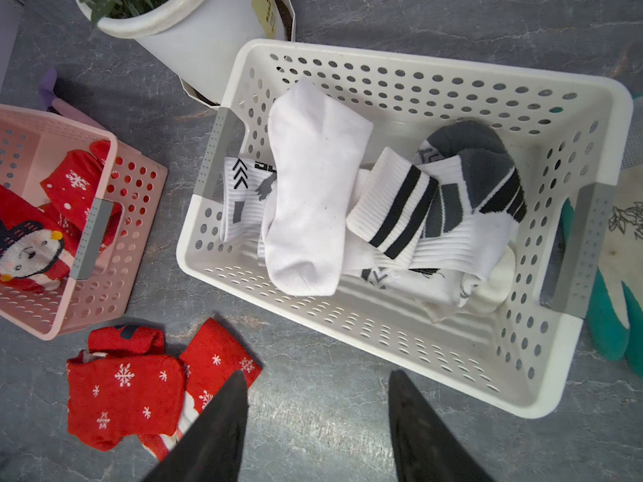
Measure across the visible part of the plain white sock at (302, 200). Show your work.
Actual size ≈ 16.1 cm
Edge pixels: (283, 291), (326, 95)
Size in the image = sqrt((326 - 283)^2 + (291 - 95)^2) = 201 px
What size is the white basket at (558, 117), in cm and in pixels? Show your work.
Actual size ≈ 29.3 cm
Edge pixels: (208, 144), (597, 257)
Size in the image = sqrt((597 - 208)^2 + (257 - 144)^2) = 405 px
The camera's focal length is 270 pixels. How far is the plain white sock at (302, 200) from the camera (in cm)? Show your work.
Depth = focal length * actual size / size in the image = 270 * 16.1 / 201 = 21.6 cm
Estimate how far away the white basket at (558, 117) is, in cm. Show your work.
Depth = focal length * actual size / size in the image = 270 * 29.3 / 405 = 19.5 cm
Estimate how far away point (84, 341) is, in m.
0.36
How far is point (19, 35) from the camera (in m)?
0.47
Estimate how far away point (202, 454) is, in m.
0.06
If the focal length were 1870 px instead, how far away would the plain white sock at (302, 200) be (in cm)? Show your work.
Depth = focal length * actual size / size in the image = 1870 * 16.1 / 201 = 149.8 cm
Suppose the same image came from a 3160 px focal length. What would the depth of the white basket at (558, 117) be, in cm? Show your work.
Depth = focal length * actual size / size in the image = 3160 * 29.3 / 405 = 228.6 cm
